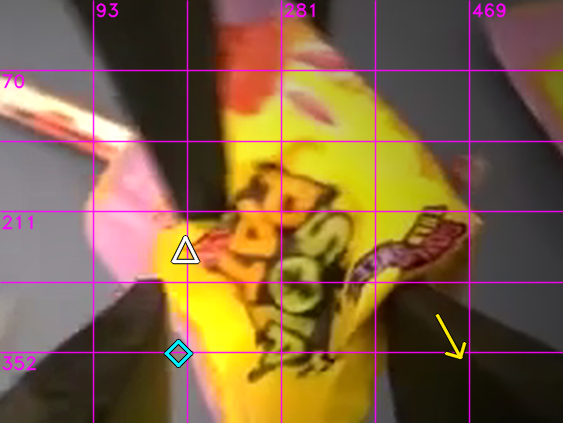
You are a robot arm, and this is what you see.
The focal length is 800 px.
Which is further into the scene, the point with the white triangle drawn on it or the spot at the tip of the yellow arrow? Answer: point with the white triangle drawn on it
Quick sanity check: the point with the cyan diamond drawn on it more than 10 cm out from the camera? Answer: Yes
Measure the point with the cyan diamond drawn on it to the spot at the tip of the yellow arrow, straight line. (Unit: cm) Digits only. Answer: 14.9
